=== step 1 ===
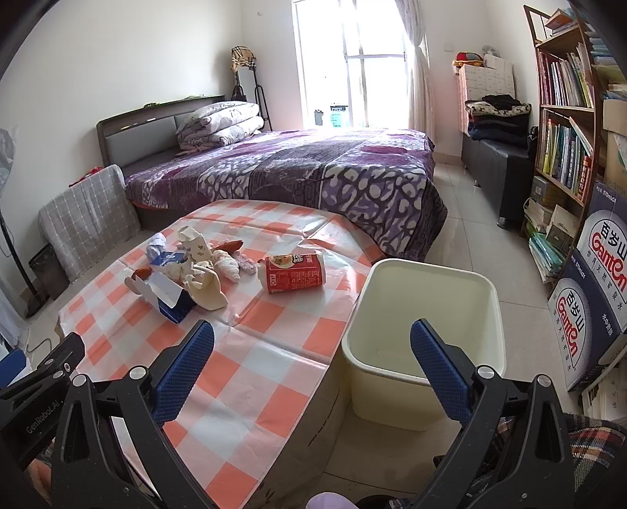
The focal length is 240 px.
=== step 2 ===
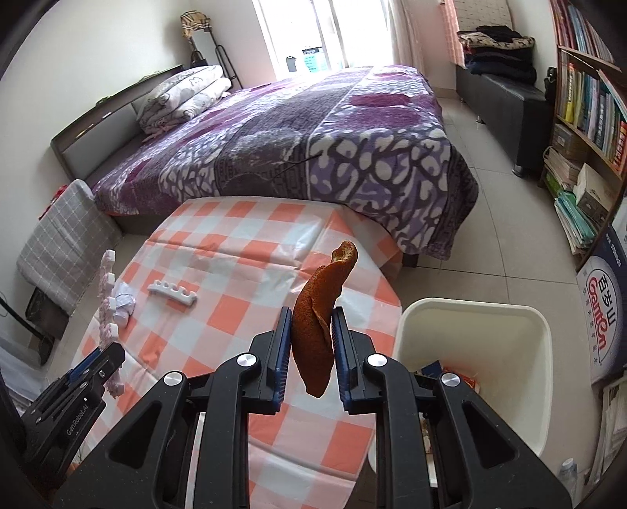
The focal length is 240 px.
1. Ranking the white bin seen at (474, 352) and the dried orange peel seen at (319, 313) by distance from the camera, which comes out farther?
the white bin
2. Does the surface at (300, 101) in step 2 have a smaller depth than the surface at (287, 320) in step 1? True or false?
false
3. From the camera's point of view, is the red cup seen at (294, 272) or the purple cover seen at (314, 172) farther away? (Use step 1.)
the purple cover
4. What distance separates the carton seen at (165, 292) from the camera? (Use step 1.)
about 346 mm
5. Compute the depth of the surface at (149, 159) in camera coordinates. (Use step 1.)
about 1576 mm
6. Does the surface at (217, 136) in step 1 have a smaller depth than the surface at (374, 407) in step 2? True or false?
false
